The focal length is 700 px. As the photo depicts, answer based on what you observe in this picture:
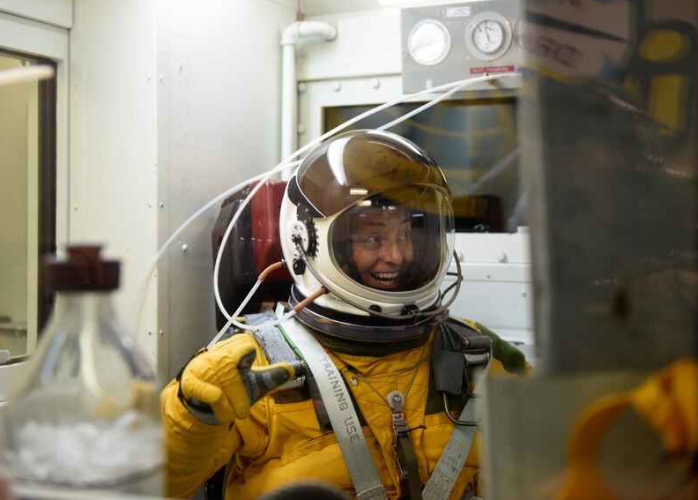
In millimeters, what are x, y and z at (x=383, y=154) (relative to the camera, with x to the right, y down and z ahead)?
(101, -276, 2015)

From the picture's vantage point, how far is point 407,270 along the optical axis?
2013mm

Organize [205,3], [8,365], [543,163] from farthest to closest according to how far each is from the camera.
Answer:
[205,3]
[8,365]
[543,163]

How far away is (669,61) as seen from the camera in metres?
0.73

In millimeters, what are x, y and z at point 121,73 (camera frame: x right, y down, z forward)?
(-720, -557, 2193)

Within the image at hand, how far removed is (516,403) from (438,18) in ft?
7.04

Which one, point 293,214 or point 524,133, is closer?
point 524,133

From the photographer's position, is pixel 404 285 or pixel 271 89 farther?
pixel 271 89

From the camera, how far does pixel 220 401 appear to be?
142 centimetres

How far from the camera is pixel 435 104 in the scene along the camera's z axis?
2.74m

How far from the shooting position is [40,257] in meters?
2.07

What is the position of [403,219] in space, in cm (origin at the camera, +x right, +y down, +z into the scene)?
(16, -9, 205)

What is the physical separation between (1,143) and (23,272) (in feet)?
1.24

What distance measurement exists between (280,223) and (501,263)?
94cm

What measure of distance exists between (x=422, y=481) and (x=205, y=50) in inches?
62.0

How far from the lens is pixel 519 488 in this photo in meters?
0.69

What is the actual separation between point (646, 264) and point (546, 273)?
0.33 feet

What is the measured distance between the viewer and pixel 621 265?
714 mm

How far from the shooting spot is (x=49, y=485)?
0.74 metres

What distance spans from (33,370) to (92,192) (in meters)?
1.42

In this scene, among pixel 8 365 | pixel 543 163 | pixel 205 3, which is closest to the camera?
pixel 543 163

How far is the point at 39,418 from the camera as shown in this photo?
86 centimetres

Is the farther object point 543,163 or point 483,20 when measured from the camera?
point 483,20
